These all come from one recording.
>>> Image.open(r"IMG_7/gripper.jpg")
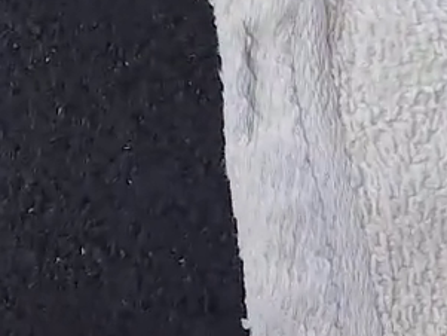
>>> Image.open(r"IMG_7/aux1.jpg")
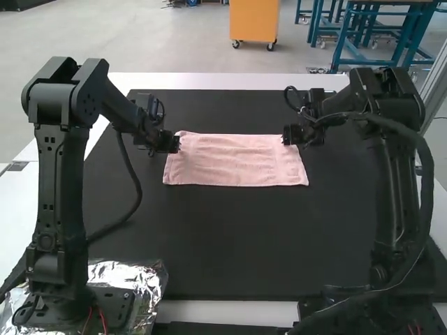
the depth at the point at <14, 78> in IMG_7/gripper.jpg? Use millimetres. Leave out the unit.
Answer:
118
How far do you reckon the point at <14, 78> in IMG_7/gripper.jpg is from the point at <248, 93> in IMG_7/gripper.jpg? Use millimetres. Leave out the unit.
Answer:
35
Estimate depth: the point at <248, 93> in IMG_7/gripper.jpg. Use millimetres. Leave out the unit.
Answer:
119
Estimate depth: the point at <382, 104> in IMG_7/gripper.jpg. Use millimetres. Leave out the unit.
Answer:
120
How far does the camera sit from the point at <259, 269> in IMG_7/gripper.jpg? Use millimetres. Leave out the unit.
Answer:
113
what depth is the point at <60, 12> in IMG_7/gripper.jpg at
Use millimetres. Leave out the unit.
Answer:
121
